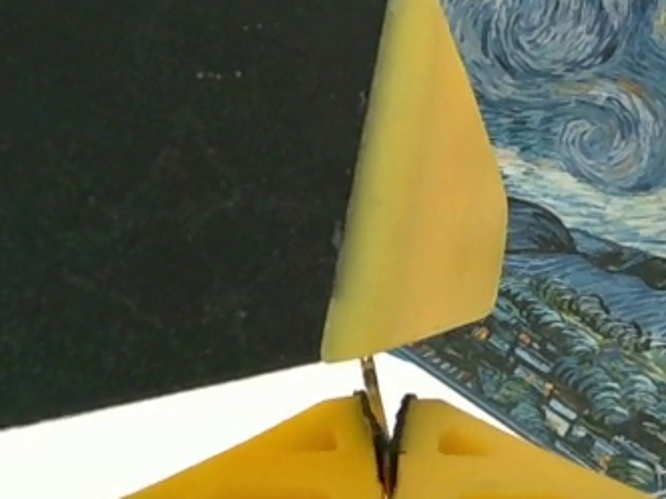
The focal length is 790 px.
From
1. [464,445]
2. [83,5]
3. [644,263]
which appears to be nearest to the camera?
[83,5]

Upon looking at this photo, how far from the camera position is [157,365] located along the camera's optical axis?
56 millimetres

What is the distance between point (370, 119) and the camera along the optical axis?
0.217ft

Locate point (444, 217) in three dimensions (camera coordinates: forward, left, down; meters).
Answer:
(0.079, -0.011, -0.003)

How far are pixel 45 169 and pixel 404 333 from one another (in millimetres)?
37

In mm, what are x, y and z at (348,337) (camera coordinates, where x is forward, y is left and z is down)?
(65, -1, 7)

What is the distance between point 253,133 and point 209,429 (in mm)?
246

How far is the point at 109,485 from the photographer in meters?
0.305

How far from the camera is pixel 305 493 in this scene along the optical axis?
75mm

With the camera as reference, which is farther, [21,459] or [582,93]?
[21,459]

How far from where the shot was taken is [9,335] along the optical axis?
51mm

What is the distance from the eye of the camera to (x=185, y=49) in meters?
0.057

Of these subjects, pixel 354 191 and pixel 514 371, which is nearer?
pixel 354 191

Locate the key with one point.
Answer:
[374,387]

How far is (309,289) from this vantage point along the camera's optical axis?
0.063 m

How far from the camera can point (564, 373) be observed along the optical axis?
0.178 metres

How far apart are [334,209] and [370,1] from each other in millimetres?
19
